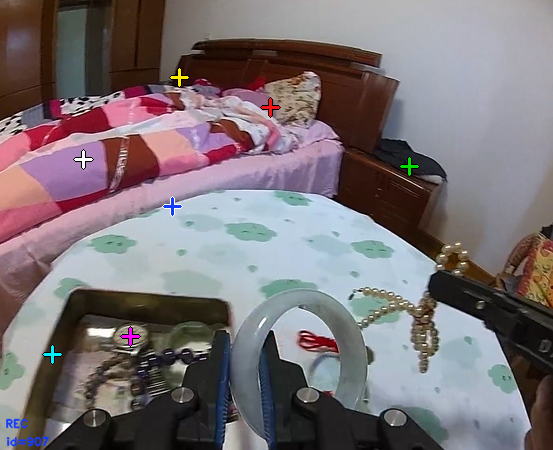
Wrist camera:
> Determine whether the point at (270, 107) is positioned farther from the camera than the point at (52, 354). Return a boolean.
true
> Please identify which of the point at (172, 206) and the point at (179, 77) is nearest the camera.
The point at (172, 206), by the look of it.
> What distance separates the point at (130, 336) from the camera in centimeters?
20.8cm or so.
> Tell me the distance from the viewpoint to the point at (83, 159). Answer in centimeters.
That's 67.2cm.
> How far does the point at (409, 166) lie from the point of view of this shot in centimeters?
Its depth is about 139.3cm.
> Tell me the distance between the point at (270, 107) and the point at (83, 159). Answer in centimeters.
approx 109.4cm
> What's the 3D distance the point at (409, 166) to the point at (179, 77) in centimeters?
~220.9cm
